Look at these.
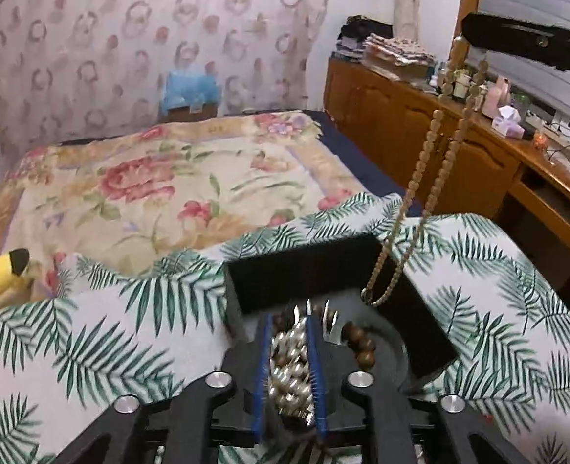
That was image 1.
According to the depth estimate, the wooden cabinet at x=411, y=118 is 142.2 cm from the camera.
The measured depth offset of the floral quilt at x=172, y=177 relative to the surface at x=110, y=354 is 72.5 cm.
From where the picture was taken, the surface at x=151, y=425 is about 5.9 cm away.
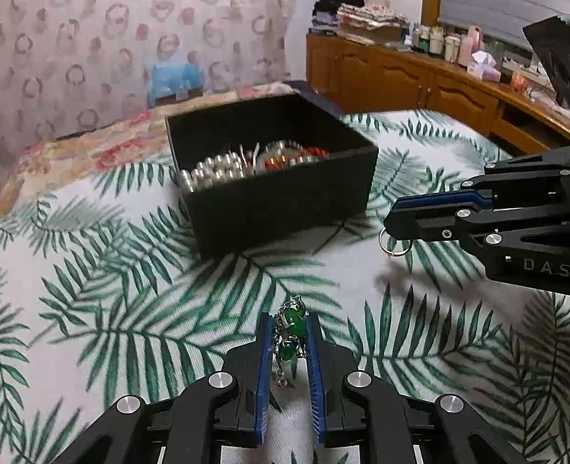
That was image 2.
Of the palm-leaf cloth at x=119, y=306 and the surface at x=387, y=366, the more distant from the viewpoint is the palm-leaf cloth at x=119, y=306.
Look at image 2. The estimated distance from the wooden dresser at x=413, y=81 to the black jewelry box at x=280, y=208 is 147.4 cm.
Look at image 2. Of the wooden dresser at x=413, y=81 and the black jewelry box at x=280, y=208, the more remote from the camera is the wooden dresser.
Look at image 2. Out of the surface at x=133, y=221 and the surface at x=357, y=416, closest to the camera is the surface at x=357, y=416.
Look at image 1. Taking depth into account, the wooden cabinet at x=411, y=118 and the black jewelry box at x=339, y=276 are 147.0 cm apart.
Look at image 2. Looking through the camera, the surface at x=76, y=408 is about 11.3 cm away.
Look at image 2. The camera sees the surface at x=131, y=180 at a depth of 26.5 cm.
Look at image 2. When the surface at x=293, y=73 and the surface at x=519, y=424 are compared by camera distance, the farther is the surface at x=293, y=73.
